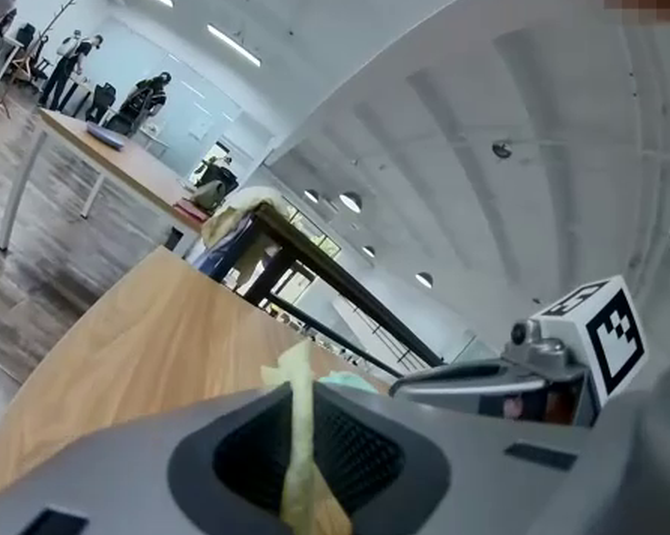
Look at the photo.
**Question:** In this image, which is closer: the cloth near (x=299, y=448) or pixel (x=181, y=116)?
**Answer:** the cloth near (x=299, y=448)

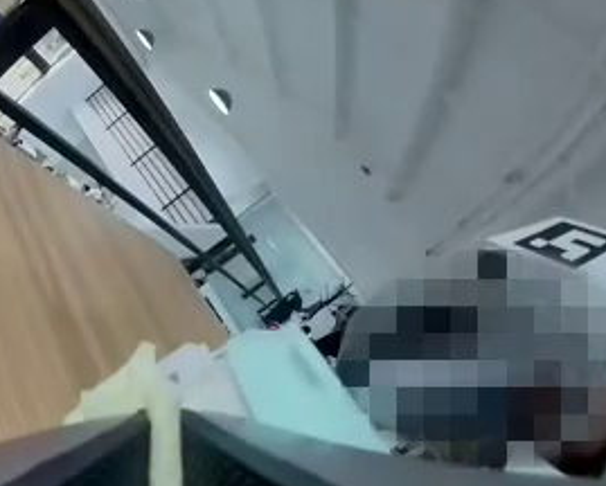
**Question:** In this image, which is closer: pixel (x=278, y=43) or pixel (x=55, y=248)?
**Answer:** pixel (x=55, y=248)

